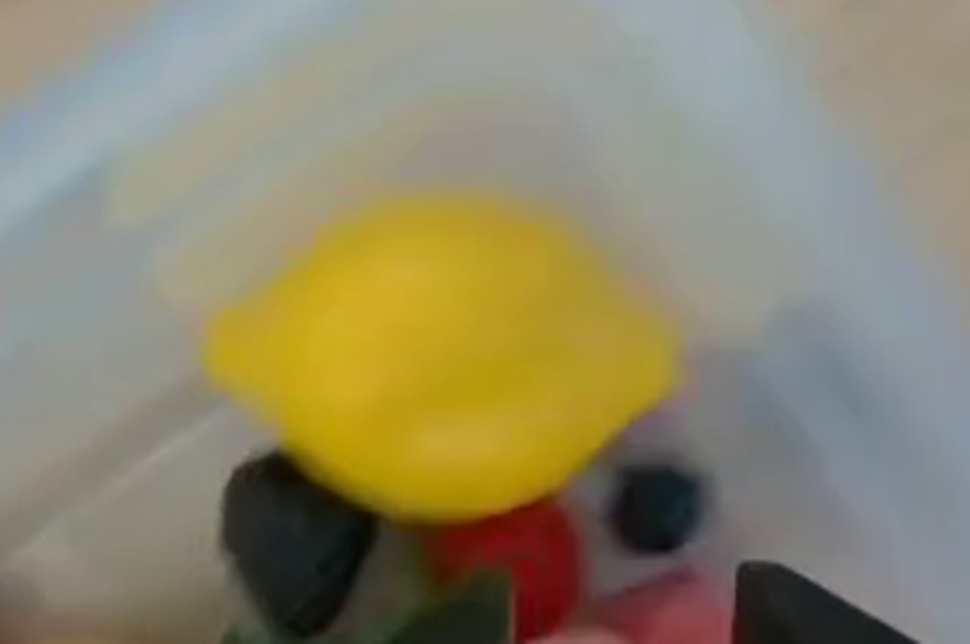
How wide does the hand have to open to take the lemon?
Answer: 0.047 m
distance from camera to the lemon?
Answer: 0.142 m
